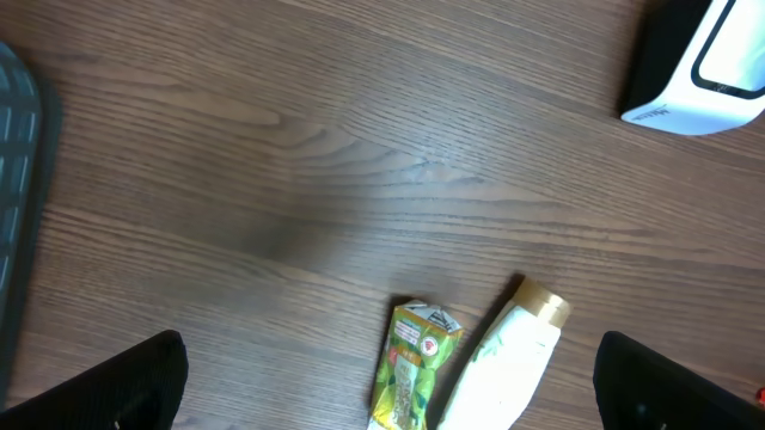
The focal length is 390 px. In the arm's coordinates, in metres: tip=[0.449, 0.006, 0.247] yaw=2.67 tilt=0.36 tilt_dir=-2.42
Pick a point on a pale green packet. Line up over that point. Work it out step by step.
Pale green packet: pixel (423, 332)
Going straight down, the gripper lands at: (343, 220)
Offset right in the image ~ 0.062 m
Offset up in the image ~ -0.086 m
Image right, in the arm's axes = (cos(yaw), sin(yaw)) = (cos(2.67), sin(2.67)) = (-0.891, 0.454)
Image up, in the arm's axes = (-sin(yaw), cos(yaw)) = (-0.454, -0.891)
Move = offset right * image right + offset up * image up = 0.062 * (-0.891, 0.454) + (-0.086) * (-0.454, -0.891) = (-0.016, 0.105) m
Target = tip + move = (0.449, 0.006) + (-0.016, 0.105) = (0.433, 0.111) m
Length of the move = sqrt((-0.016)**2 + 0.105**2) = 0.106 m
Lined up to begin with (within 0.02 m)? 0.106 >= 0.02, so no
